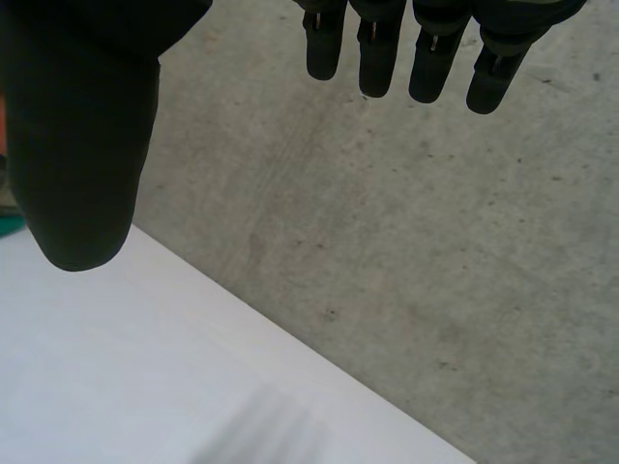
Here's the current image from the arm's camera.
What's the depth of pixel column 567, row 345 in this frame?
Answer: ~22.4 inches
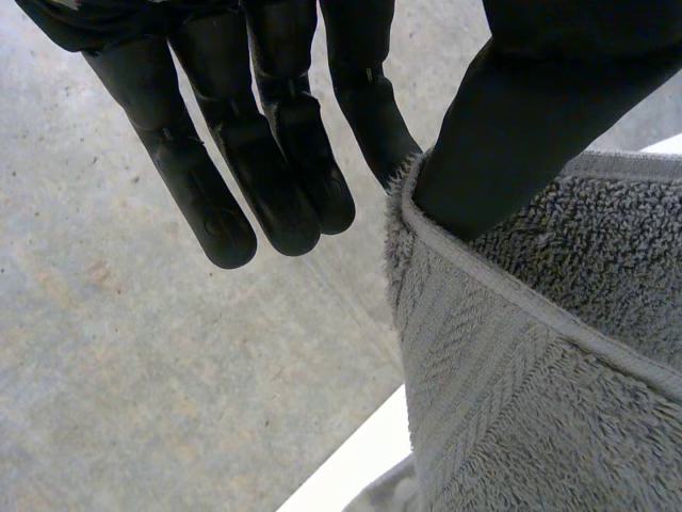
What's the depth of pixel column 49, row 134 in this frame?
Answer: ~22.5 inches
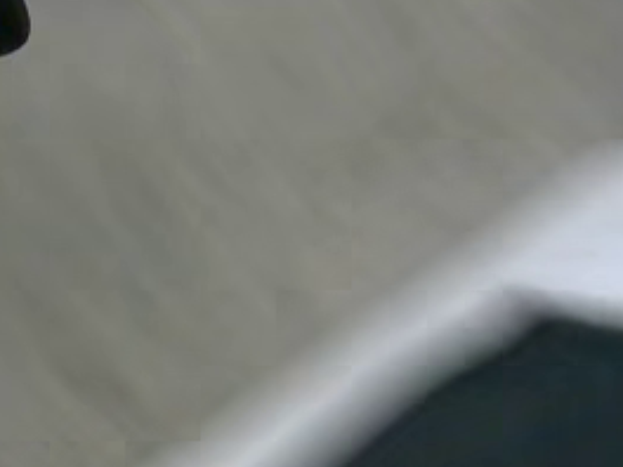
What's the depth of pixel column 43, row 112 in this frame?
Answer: ~29.0 inches
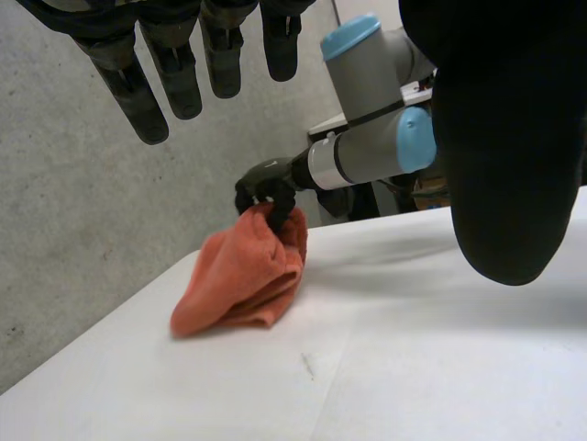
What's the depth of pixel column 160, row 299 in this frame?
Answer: ~27.9 inches
